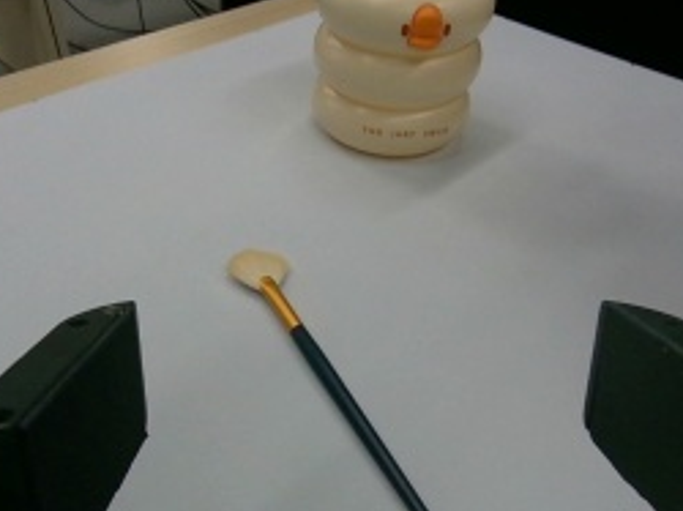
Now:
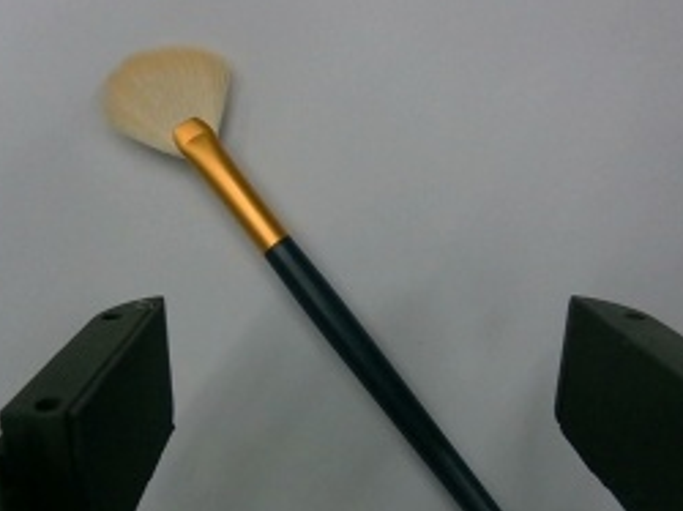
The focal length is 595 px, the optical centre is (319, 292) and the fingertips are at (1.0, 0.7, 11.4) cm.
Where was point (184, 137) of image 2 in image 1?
[263, 282]
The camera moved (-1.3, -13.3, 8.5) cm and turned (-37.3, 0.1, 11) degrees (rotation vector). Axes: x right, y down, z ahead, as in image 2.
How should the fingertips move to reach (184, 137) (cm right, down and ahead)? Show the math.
Match in image 1: (263, 282)
Lens distortion: small
Without the rotation = (263, 282) rotated by (37.3, -0.1, -11) degrees = (201, -158)
Shift in y = -158 - 137 = -295 px
Pixels from centre = -158 - 292 = -450 px
Depth = (focal length * move down - pixels from centre * move ahead) / shift = (595 * (-13.3) - (-450) * 8.5) / (-295) = (-7913.5 - (-3825)) / (-295) = -4088.5 / (-295) = 13.9 cm
Right of the camera = (x - centre x) * depth / focal length = (184 - 319) * 13.9 / 595 = -3.2 cm
Down from the camera = (y - centre y) * depth / focal length = (137 - 292) * 13.9 / 595 = -3.6 cm
From the fingertips = (right, down, depth) - fingertips = (-3.2, -3.6, 13.9) - (1.0, 0.7, 11.4) = (-4.2, -4.3, 2.5) cm
If I closed now, would that point be between the fingertips? no
